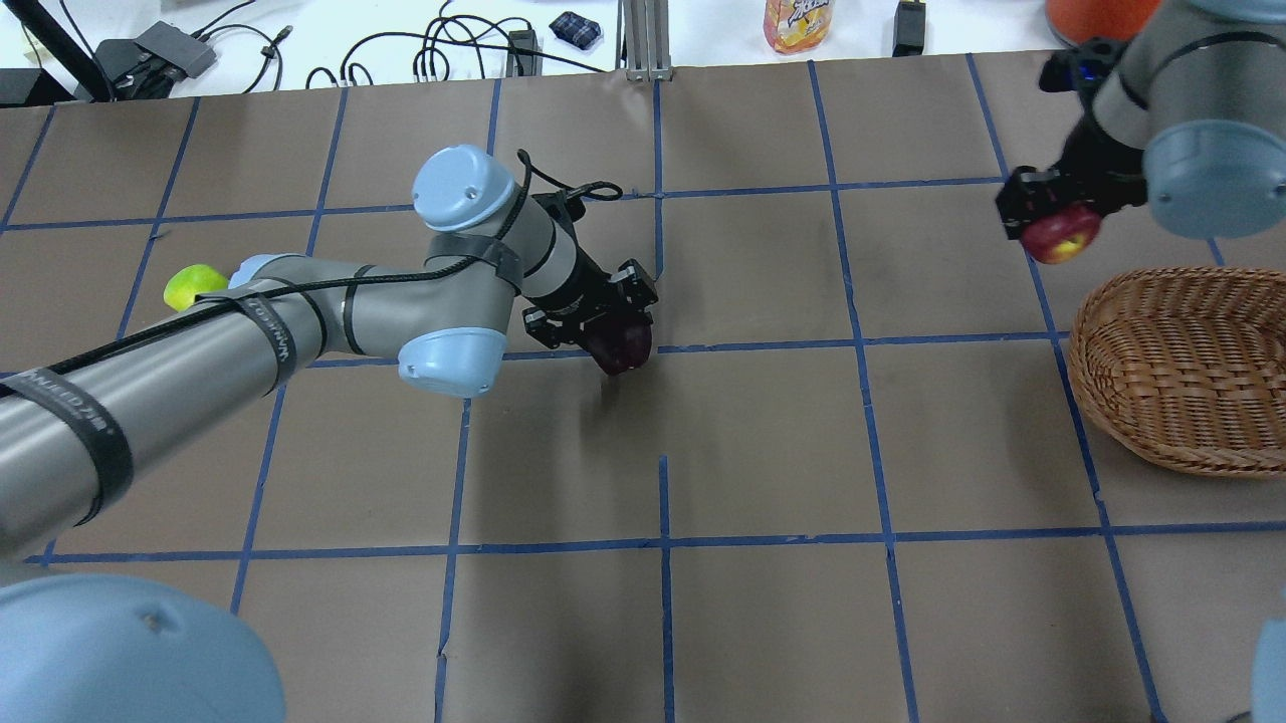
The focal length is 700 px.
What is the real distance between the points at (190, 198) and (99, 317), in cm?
21.1
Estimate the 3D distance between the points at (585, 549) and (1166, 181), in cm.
61.9
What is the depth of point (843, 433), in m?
0.828
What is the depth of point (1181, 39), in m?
0.470
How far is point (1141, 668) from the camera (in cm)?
71.4
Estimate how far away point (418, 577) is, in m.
0.784
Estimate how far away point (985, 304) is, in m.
0.886
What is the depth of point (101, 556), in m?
0.812
